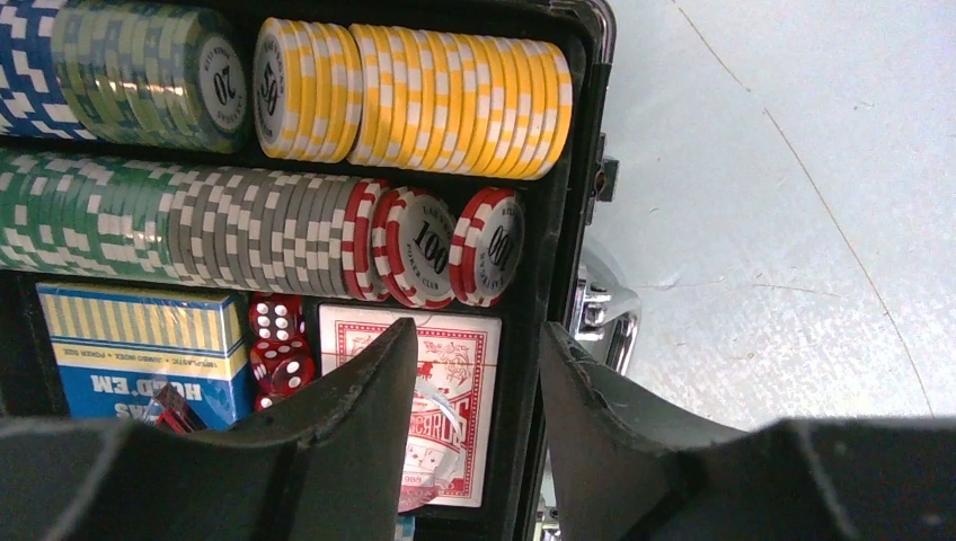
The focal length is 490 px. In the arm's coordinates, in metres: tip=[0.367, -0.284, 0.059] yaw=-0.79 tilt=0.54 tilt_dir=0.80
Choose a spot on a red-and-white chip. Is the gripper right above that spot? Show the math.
Red-and-white chip: pixel (419, 225)
Where the gripper would land: (474, 313)
Offset right in the picture: about -0.017 m
Offset up in the picture: about 0.028 m
Picture right, in the arm's axes = (cos(yaw), sin(yaw)) = (cos(-0.79), sin(-0.79)) = (0.704, -0.710)
Picture up, in the arm's axes = (-sin(yaw), cos(yaw)) = (0.710, 0.704)
Move = offset right * picture right + offset up * picture up = -0.017 * (0.704, -0.710) + 0.028 * (0.710, 0.704) = (0.008, 0.032) m
Target = tip + move = (0.367, -0.284) + (0.008, 0.032) = (0.375, -0.252) m
Distance to move = sqrt(0.008^2 + 0.032^2) = 0.033 m
Lined up (within 0.02 m)? 0.033 >= 0.02, so no
